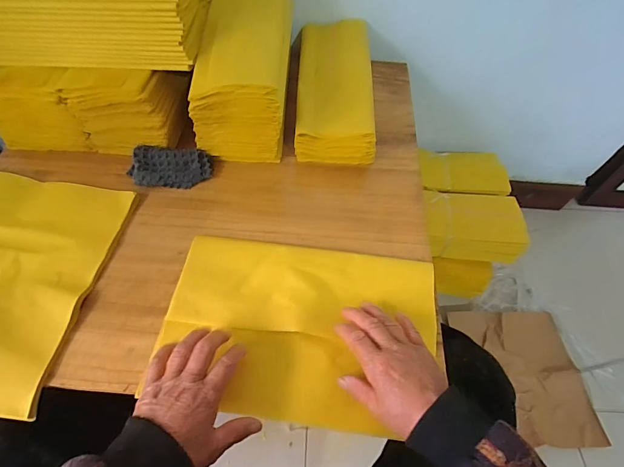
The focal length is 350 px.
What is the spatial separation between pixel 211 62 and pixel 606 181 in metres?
1.113

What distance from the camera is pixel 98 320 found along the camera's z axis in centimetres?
41.7

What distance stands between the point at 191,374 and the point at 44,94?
1.412 ft

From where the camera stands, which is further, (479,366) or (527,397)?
(527,397)

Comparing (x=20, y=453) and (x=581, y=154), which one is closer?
(x=20, y=453)

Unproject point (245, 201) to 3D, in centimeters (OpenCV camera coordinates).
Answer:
(-9.9, -4.7, 52.2)

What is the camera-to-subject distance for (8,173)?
1.675 ft

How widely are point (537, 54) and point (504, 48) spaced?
0.092m

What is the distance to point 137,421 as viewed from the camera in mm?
311

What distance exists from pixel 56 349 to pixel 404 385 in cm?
37.9

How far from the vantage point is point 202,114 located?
48.2cm

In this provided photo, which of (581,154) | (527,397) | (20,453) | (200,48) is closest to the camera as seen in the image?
(20,453)

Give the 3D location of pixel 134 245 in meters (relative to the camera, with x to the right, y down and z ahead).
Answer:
(-0.240, 0.017, 0.475)

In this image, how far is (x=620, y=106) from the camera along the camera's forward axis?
848 millimetres

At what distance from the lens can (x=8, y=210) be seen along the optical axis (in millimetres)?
476

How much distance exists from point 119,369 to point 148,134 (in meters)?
0.331

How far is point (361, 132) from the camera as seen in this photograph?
0.523m

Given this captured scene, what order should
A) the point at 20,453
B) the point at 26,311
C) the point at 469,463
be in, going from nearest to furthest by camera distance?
the point at 469,463 → the point at 20,453 → the point at 26,311

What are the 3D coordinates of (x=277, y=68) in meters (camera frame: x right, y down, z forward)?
(-0.046, -0.222, 0.474)

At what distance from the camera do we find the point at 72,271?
0.443 meters

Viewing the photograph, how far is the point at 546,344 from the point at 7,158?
46.19 inches

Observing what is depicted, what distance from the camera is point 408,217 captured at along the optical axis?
502 mm

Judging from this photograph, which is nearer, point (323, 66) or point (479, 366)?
point (479, 366)
